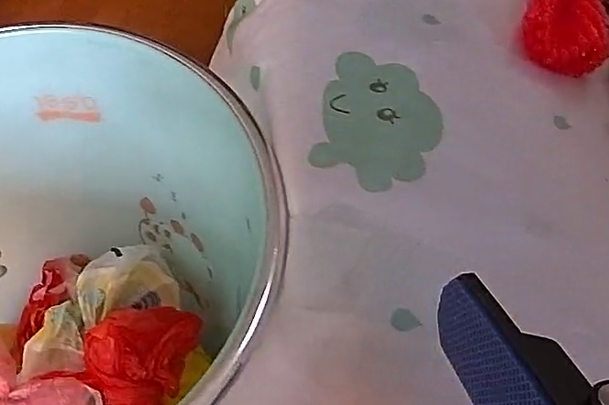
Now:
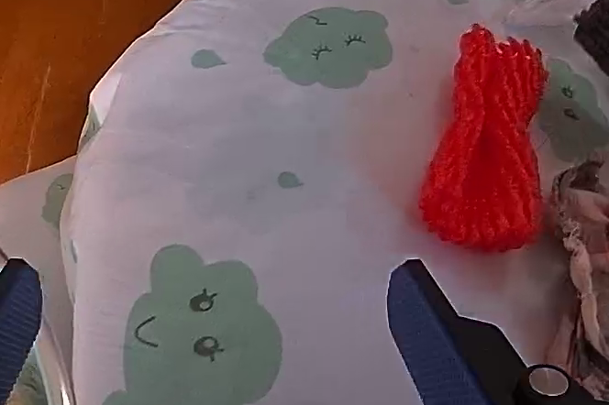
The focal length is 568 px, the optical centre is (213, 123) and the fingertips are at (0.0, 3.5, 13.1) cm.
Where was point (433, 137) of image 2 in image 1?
[528, 8]
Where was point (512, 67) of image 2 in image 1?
out of view
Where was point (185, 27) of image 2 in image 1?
out of view
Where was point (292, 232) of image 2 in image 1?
[437, 50]
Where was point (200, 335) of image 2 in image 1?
[381, 107]
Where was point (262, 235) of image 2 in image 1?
[416, 50]
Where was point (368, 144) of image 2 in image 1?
[481, 7]
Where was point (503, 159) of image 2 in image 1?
[583, 11]
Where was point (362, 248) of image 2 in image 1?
[487, 66]
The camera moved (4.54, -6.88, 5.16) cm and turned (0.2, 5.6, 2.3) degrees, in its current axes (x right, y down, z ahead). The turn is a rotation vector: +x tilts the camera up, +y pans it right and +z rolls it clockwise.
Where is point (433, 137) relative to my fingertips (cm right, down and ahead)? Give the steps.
Match in image 1: (528, 8)
Lens distortion: too large to triangulate
Depth by eye ~ 21.6 cm
Right of the camera ~ 8.8 cm
Down from the camera ~ 0.6 cm
From the fingertips = (right, down, depth) - fingertips = (8.8, 0.6, 21.6) - (0.0, 3.5, 13.1) = (8.8, -2.9, 8.5) cm
Between the fingers? no
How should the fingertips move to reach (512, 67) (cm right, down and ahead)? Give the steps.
Match in image 1: out of view, so can't triangulate
Depth by eye ~ 21.1 cm
Right of the camera ~ 12.4 cm
Down from the camera ~ -2.3 cm
From the fingertips = (right, down, depth) - fingertips = (12.4, -2.3, 21.1) - (0.0, 3.5, 13.1) = (12.4, -5.8, 8.0) cm
Between the fingers? no
